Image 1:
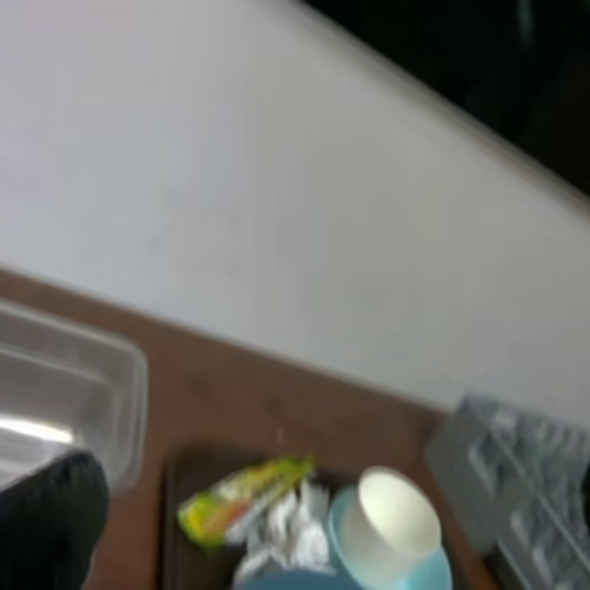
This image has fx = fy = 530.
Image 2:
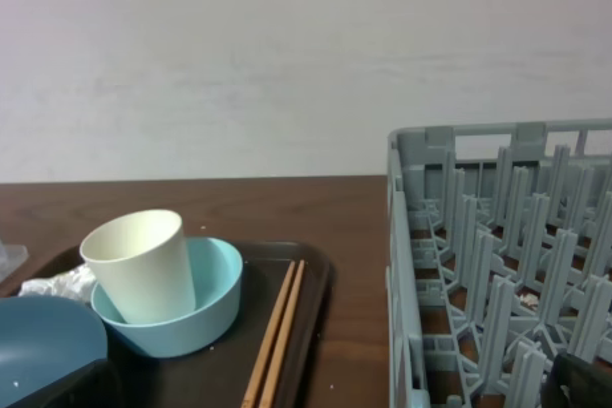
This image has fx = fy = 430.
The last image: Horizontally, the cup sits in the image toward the left.
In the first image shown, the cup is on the right.
